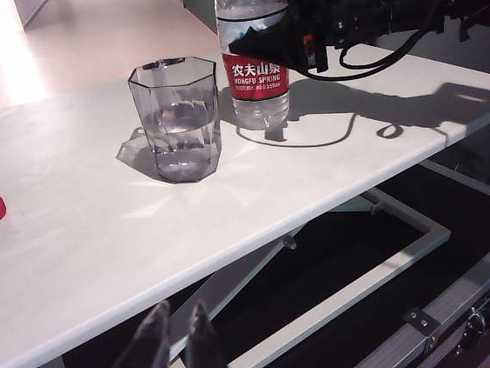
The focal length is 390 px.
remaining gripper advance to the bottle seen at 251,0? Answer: 34.9 cm.
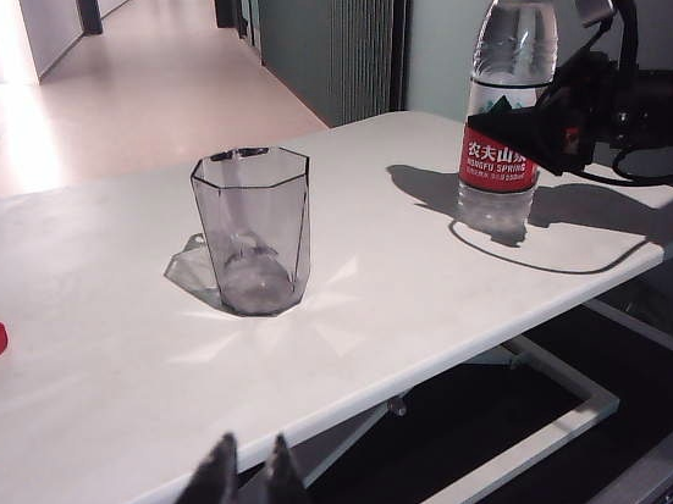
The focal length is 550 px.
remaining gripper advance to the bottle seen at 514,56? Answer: 38.3 cm.
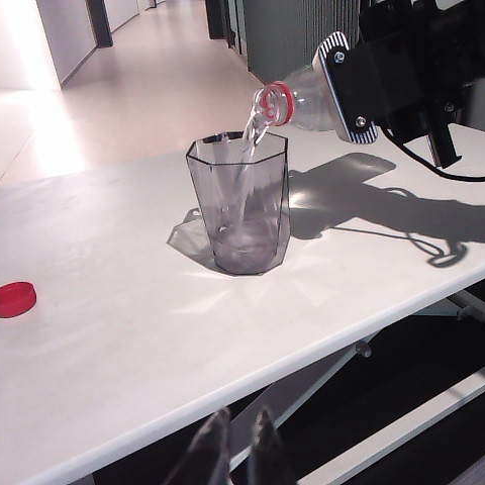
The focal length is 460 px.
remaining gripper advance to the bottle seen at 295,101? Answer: 29.8 cm.
